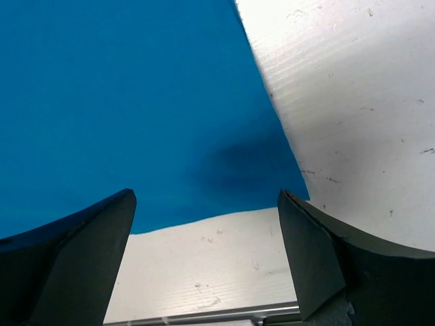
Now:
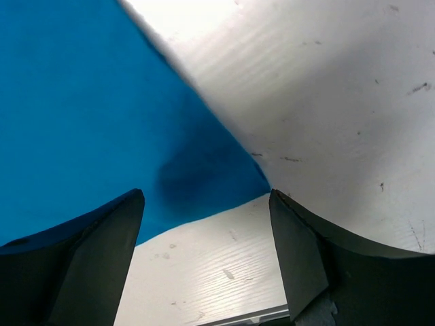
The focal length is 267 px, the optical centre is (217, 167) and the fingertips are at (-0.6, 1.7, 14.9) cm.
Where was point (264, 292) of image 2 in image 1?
[278, 287]
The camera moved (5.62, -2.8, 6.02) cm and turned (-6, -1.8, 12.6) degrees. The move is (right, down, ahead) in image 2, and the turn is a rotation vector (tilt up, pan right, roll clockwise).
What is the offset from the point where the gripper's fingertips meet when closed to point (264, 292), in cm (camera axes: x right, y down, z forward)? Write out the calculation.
In image 1: (278, 287)
Lens distortion: small
Corrected for the turn = (278, 287) rotated by (6, 1.8, -12.6) degrees = (305, 240)
Disparity in y = 240 - 292 = -52 px
Pixels from centre = 240 - 167 = 73 px
Depth = (focal length · move down - pixels from centre · move ahead) / disparity = (267 · (-2.8) - 73 · 6.02) / (-52) = (-747.6 - 439.46) / (-52) = -1187.06 / (-52) = 22.8 cm
Right of the camera = (x - centre x) · depth / focal length = (264 - 217) · 22.8 / 267 = 4.0 cm
Down from the camera = (y - centre y) · depth / focal length = (292 - 167) · 22.8 / 267 = 10.7 cm
Offset = (right, down, depth) - fingertips = (4.0, 10.7, 22.8) - (-0.6, 1.7, 14.9) = (4.6, 9.0, 7.9) cm
Would the fingertips close on that exact spot? no
